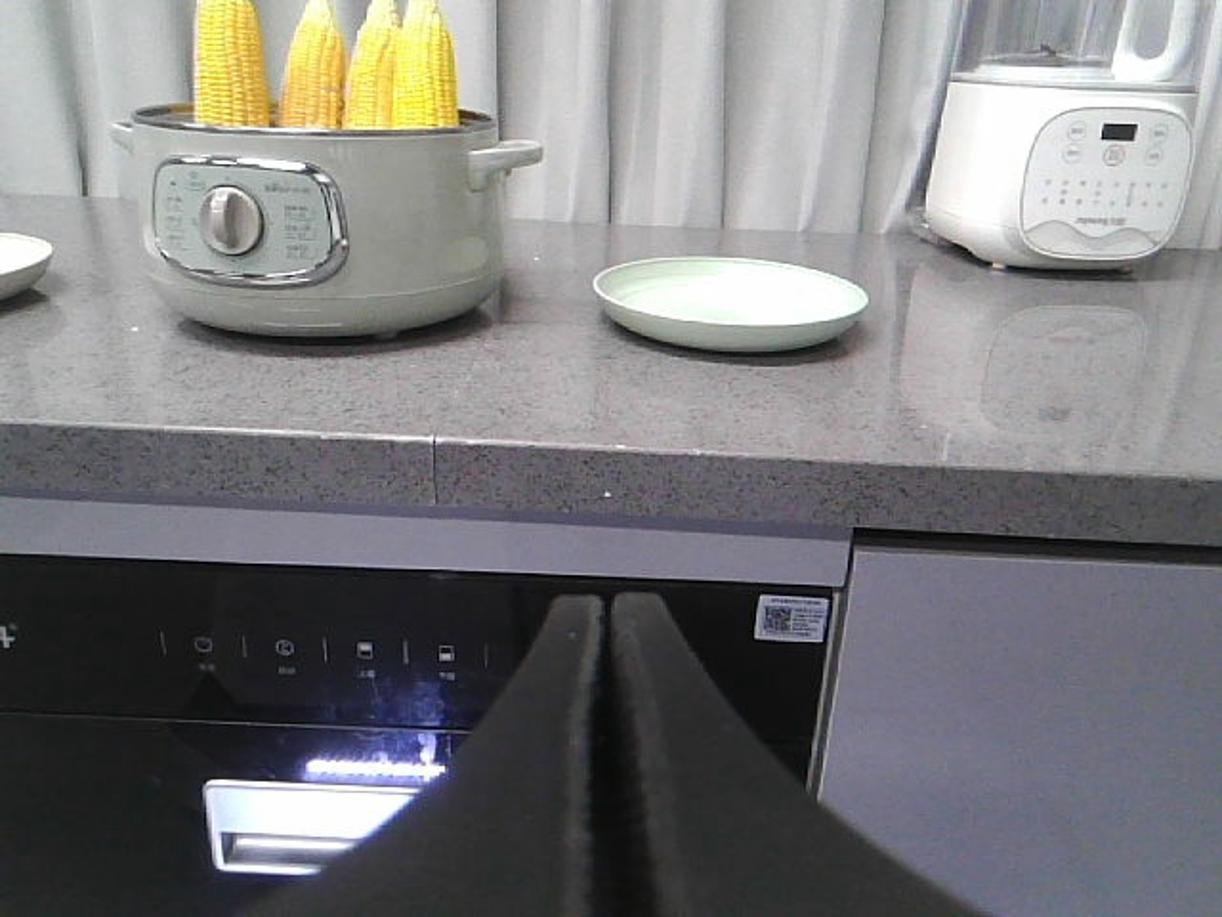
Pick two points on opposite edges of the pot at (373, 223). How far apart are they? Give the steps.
True size ≈ 22.7 cm
Edge pixels: (140, 218), (501, 226)
Apparent size = √((501 - 140)² + (226 - 218)²) = 361 px
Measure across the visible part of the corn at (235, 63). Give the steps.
True size ≈ 4.5 cm
Edge pixels: (195, 63), (262, 63)
Apparent size = 262 - 195 = 67 px
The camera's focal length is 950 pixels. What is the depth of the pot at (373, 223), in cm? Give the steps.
Distance = focal length · true size / apparent size = 950 · 22.7 / 361 = 59.7 cm
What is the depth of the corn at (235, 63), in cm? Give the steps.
Distance = focal length · true size / apparent size = 950 · 4.5 / 67 = 63.8 cm
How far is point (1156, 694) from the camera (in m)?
0.546
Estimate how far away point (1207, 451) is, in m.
0.513
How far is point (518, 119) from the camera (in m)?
1.057
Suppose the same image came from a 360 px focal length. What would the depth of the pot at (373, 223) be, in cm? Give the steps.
Distance = focal length · true size / apparent size = 360 · 22.7 / 361 = 22.6 cm
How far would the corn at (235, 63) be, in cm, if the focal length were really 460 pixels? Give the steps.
Distance = focal length · true size / apparent size = 460 · 4.5 / 67 = 30.9 cm
